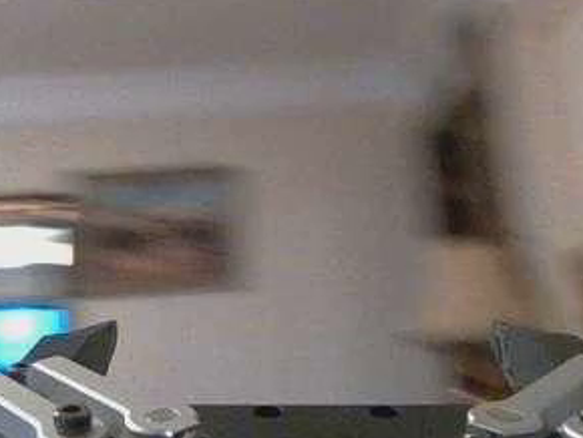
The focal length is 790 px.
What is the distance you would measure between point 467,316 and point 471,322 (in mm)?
22

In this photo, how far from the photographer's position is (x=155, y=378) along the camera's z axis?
11.355 ft

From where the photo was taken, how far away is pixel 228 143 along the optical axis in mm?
3694

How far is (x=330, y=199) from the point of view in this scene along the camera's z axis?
12.109ft

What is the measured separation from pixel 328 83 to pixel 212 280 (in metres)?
1.095

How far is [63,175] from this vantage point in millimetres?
3578

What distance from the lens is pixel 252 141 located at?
370.8 cm

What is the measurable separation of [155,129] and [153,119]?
0.050 m

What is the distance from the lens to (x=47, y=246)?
3.497 m

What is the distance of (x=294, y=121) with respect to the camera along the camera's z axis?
3750 millimetres

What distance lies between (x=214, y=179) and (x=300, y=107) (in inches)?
21.69

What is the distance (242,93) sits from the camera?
12.235ft

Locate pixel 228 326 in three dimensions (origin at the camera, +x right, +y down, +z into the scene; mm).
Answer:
(-280, 469, 3507)

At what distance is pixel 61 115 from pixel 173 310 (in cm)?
105.5

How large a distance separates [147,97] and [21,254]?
914 millimetres

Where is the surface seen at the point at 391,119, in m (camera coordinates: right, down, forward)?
(0.478, -0.483, 3.789)

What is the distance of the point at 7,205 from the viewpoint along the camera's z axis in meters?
3.504

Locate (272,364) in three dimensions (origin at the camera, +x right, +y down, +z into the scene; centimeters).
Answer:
(-8.5, 63.2, 350.1)
